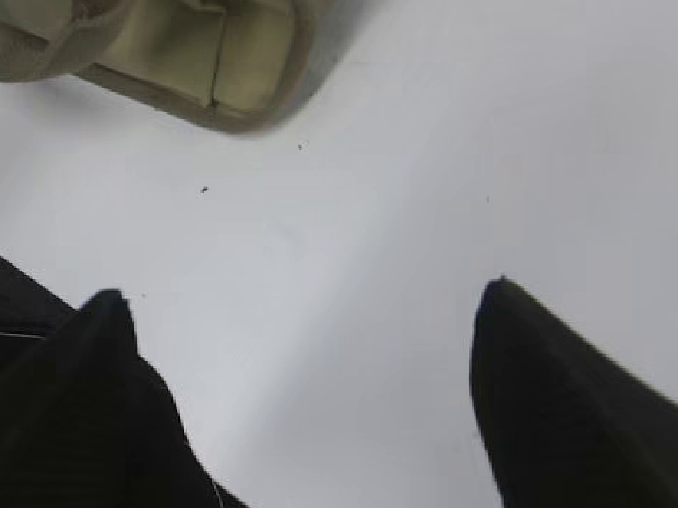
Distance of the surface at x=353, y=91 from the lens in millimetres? 382 millimetres
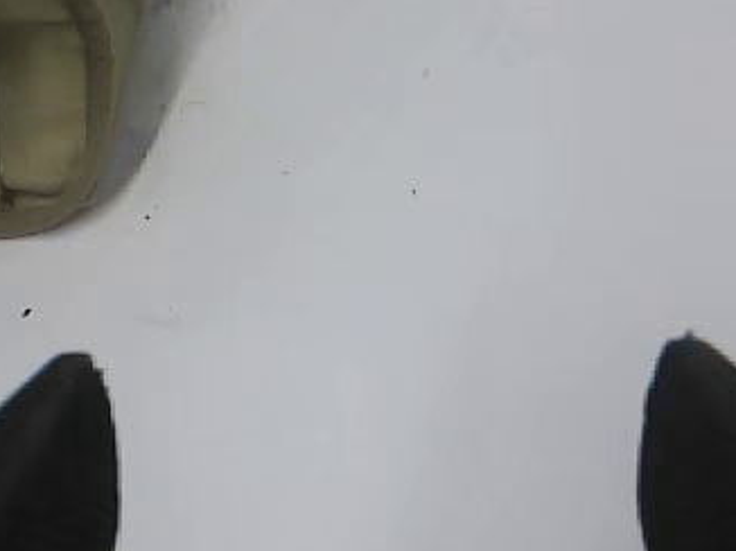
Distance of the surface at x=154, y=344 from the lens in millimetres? 386 millimetres
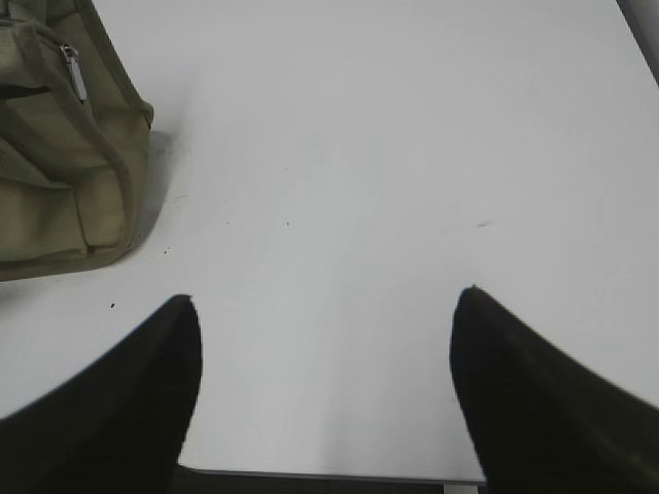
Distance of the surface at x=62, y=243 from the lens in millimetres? 386 millimetres
